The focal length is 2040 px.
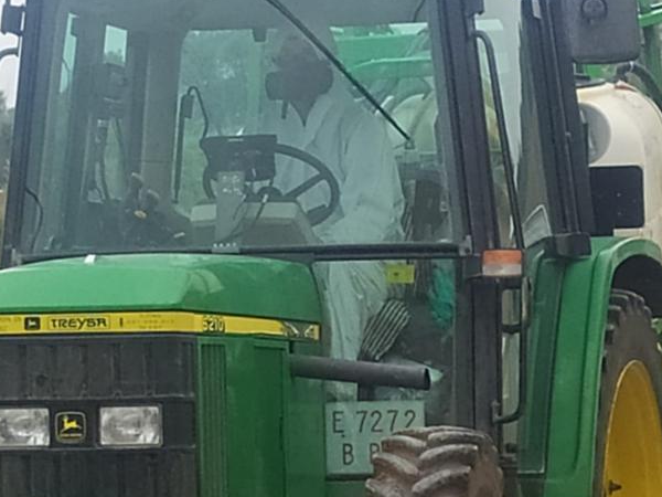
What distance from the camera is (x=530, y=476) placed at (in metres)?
6.53

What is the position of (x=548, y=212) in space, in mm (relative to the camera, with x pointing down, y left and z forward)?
(-120, -731, 6910)

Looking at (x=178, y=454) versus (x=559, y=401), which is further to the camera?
(x=559, y=401)

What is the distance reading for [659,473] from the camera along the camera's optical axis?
7617 mm

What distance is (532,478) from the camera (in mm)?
6520

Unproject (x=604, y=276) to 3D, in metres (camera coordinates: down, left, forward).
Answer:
(0.09, -0.91, 6.85)

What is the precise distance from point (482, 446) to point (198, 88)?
1.53 metres

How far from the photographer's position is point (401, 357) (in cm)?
619

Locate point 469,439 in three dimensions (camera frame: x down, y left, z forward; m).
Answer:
(0.51, -0.37, 5.47)

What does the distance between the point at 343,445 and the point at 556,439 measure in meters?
0.81

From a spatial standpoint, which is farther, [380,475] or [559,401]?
[559,401]

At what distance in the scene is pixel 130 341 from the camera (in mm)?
5443

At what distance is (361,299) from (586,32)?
3.36ft

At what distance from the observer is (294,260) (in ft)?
19.8

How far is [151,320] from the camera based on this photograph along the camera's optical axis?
544 centimetres

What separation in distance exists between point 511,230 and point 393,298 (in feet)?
1.52

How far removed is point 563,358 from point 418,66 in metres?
1.14

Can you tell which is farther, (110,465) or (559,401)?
(559,401)

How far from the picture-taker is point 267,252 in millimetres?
6033

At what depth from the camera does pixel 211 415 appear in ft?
18.1

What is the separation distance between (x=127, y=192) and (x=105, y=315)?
82 cm
